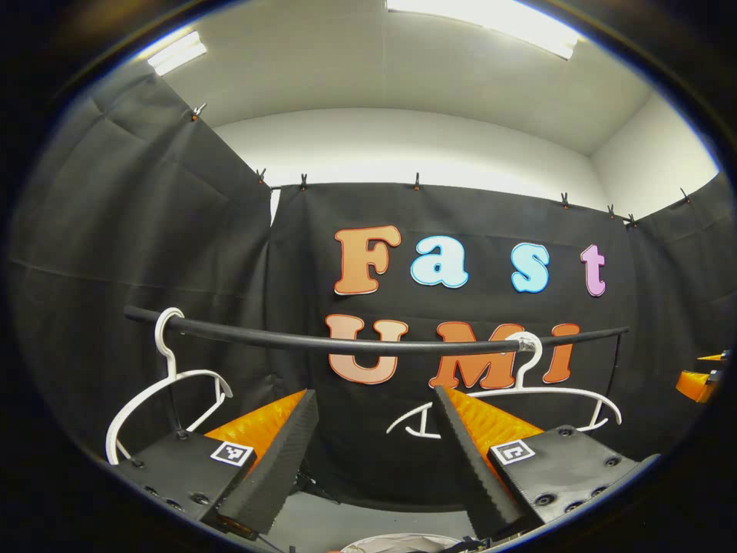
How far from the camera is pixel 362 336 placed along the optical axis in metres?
0.90

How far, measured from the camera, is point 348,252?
1.02 meters

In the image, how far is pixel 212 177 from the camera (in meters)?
0.71

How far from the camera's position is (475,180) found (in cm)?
108.1

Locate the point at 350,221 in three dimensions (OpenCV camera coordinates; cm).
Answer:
(-8.2, -28.2, 108.3)

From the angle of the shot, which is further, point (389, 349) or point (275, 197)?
point (275, 197)

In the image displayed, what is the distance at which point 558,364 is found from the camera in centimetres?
67.9

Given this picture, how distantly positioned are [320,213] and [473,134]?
1463 millimetres

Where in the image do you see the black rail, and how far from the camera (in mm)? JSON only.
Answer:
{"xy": [344, 344], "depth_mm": 238}

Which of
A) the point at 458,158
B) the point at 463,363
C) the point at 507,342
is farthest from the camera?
the point at 458,158

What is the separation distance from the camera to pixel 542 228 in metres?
0.86

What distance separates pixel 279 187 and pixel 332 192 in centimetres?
31.9

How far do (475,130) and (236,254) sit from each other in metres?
1.97

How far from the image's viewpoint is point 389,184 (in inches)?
43.89

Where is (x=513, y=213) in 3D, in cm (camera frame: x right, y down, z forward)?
(64.8, -32.2, 93.3)

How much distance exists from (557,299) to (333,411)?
1039 millimetres

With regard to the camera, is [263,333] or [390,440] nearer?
[263,333]

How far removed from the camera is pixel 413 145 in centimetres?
150.0
